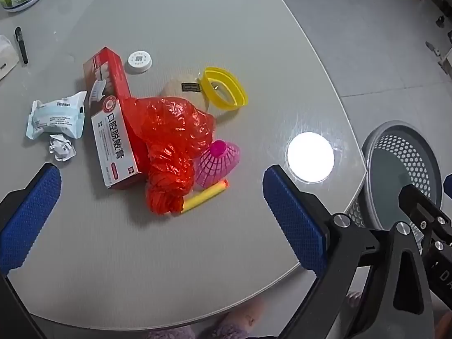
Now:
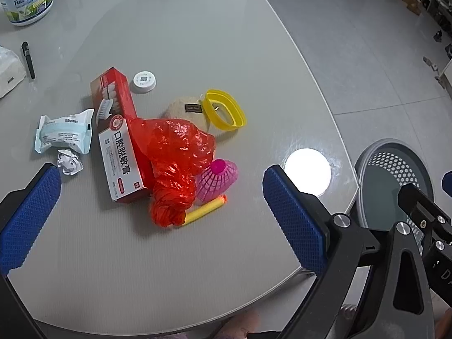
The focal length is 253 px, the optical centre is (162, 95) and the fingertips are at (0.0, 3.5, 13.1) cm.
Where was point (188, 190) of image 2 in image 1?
[186, 174]
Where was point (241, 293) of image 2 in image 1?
[247, 281]
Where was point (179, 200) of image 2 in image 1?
[176, 185]
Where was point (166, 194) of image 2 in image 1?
[162, 178]
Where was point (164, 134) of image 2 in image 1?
[158, 113]
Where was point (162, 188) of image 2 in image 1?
[158, 172]
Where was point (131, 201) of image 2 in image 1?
[127, 187]
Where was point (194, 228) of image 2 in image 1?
[193, 215]
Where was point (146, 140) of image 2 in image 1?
[140, 121]
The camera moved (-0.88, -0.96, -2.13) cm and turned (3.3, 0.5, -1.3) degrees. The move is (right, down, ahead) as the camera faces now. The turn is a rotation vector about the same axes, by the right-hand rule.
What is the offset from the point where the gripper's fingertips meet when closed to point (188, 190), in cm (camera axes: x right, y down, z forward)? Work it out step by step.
In image 1: (186, 174)
Lens distortion: small
With the camera's turn undone = (186, 174) rotated by (-3.3, -0.5, 1.3) degrees = (182, 191)
Shift in x = 182 - 188 = -6 px, too small to triangulate
Depth by eye ≈ 27.7 cm
Right of the camera ≈ 3.0 cm
Down from the camera ≈ 11.0 cm
From the fingertips = (right, down, depth) - fingertips = (3.0, 11.0, 27.7) - (0.0, 3.5, 13.1) = (3.0, 7.5, 14.6) cm
Is that point where the fingertips would close? no
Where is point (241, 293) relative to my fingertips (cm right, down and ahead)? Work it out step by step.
In image 1: (247, 281)
Lens distortion: too large to triangulate
Depth by eye ≈ 23.9 cm
Right of the camera ≈ 10.1 cm
Down from the camera ≈ 25.5 cm
From the fingertips = (right, down, depth) - fingertips = (10.1, 25.5, 23.9) - (0.0, 3.5, 13.1) = (10.1, 22.0, 10.8) cm
Is that point where the fingertips would close? no
